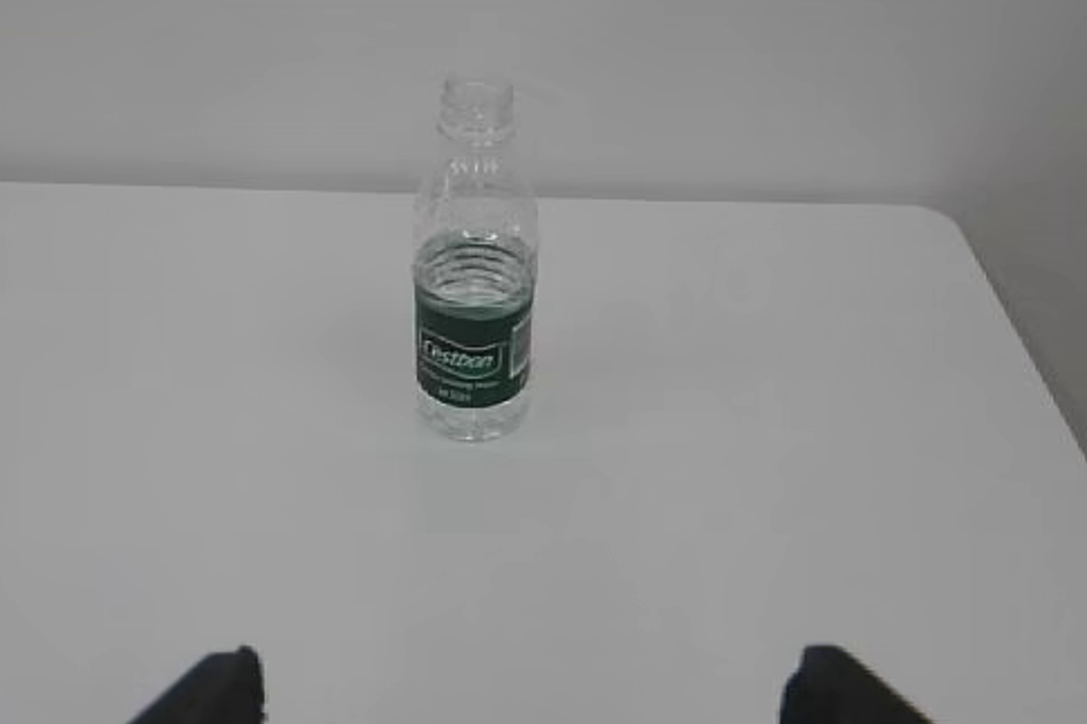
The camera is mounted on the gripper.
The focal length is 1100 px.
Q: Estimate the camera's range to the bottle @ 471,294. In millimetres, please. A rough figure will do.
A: 500 millimetres
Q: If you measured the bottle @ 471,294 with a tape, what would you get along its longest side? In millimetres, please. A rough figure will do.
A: 174 millimetres
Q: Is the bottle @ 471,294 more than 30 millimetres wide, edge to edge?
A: yes
